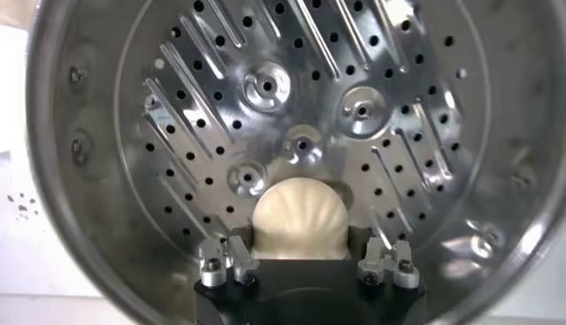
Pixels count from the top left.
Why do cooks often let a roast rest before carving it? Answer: So it keeps its juices
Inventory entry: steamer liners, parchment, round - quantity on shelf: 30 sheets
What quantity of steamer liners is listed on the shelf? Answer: 30 sheets
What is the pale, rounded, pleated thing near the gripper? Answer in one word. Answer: Bun
Estimate the distance between the camera and the spot at pixel x=146, y=147. Report lengths in centimeters. Answer: The camera depth at the spot at pixel x=146, y=147 is 22.5 cm.
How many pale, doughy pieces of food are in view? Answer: Just one
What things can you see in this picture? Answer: A pale bun, a round metal steamer with a perforated bottom, and a black gripper with metal fittings on a white surface.
The spot at pixel x=199, y=206 and the perforated tray at pixel x=266, y=89: which one is nearer to the camera? Answer: Between the perforated tray at pixel x=266, y=89 and the spot at pixel x=199, y=206, the nearer to the camera turns out to be the perforated tray at pixel x=266, y=89.
